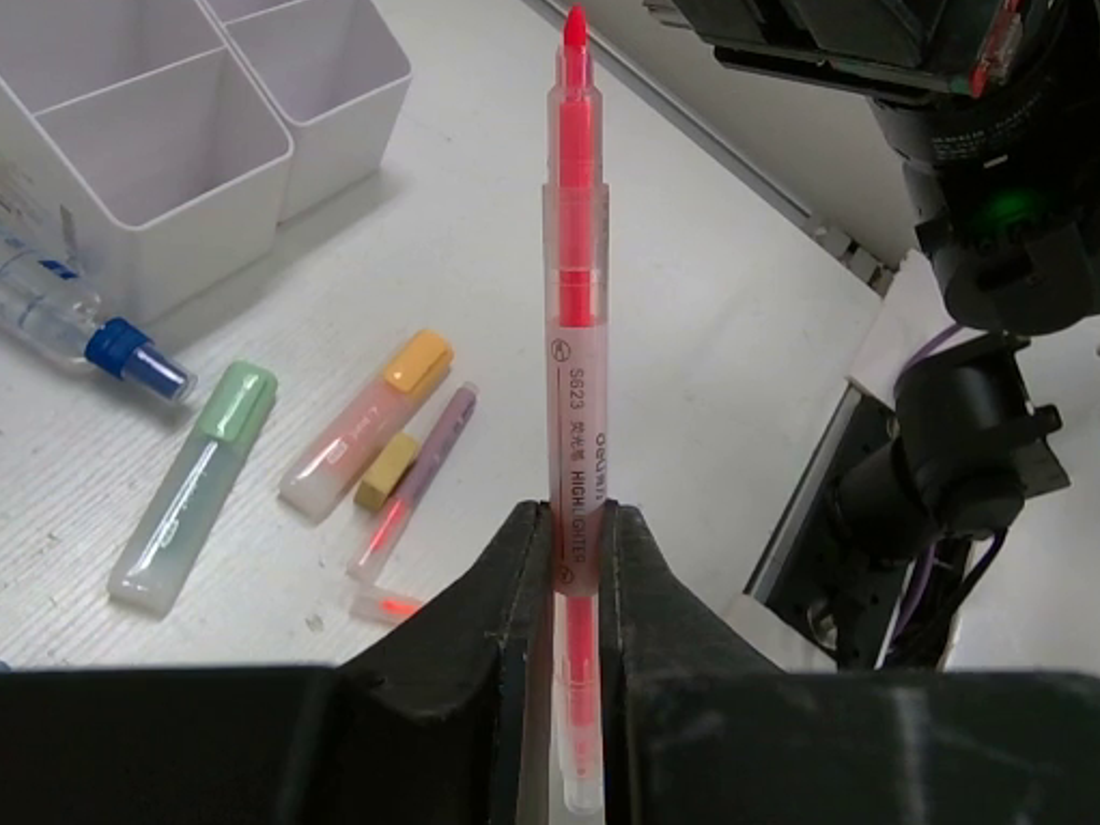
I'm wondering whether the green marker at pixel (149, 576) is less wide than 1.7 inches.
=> yes
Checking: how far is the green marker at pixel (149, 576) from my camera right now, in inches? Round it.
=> about 13 inches
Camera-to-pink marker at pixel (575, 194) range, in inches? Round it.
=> about 5 inches
